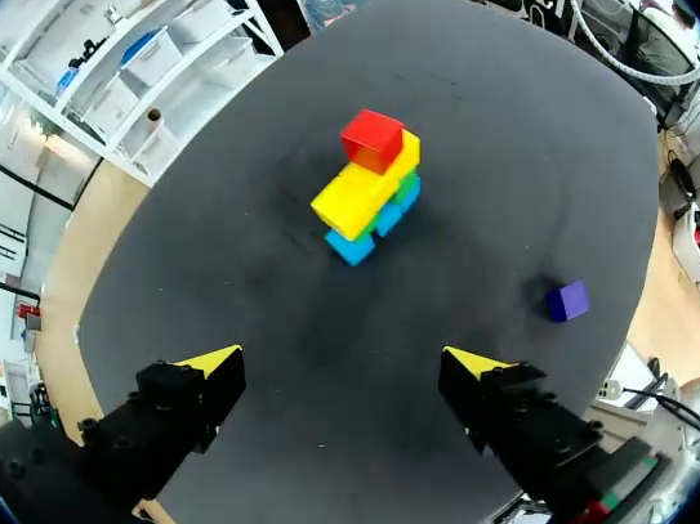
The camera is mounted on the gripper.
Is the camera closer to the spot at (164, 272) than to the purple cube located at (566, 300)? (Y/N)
N
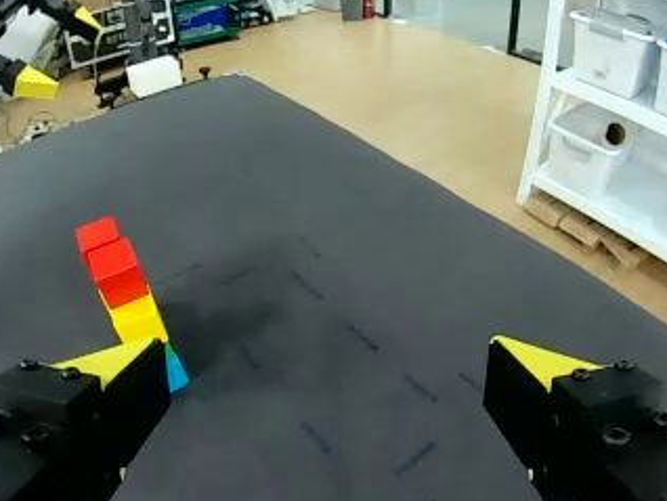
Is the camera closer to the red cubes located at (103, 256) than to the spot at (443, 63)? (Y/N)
Y
